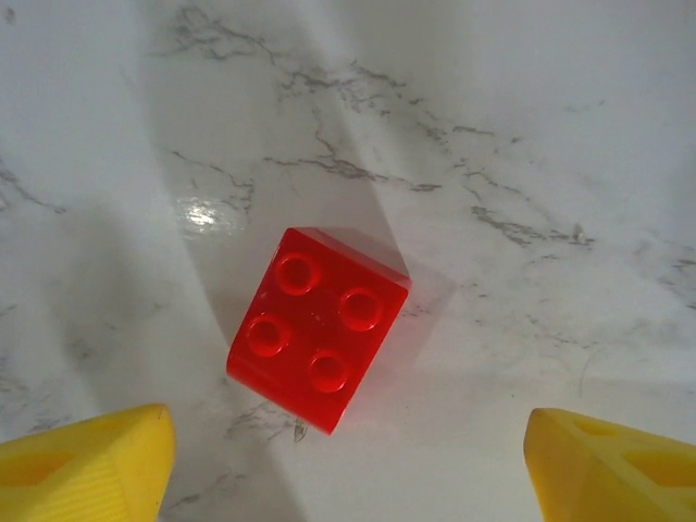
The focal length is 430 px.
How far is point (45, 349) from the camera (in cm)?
13.7
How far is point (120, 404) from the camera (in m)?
0.134
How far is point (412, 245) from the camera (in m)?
0.111
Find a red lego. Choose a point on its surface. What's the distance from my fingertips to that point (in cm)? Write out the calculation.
Where the fingertips would meet: at (350, 429), depth ≈ 9.3 cm
Red lego: at (327, 303), depth ≈ 9.4 cm
Forward = object depth − fingertip depth = 9.4 − 9.3 = 0.1 cm
Right of the fingertips ≈ -0.5 cm
Down from the fingertips ≈ -2.7 cm
Distance = √(forward² + right² + down²) = √(0.1² + (-0.5)² + (-2.7)²) = 2.7 cm
